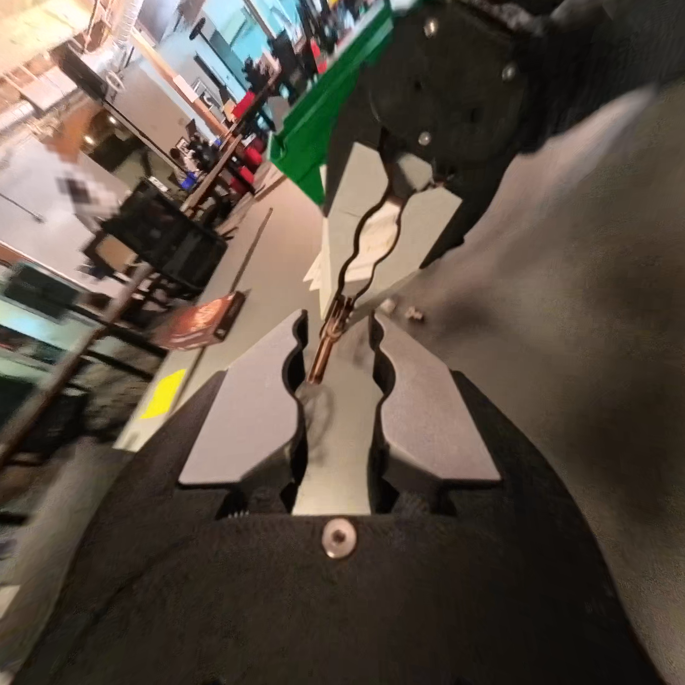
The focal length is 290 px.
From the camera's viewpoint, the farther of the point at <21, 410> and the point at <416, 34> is the point at <21, 410>.
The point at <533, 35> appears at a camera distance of 0.144 meters.
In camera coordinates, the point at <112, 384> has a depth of 3.968 meters.
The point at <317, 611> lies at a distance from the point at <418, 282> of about 0.236 meters.
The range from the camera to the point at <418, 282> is 0.248 meters.
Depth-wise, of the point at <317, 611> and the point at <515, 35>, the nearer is the point at <317, 611>.
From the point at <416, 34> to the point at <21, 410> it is 3.333 meters.
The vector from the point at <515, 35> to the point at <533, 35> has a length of 0.034 meters.
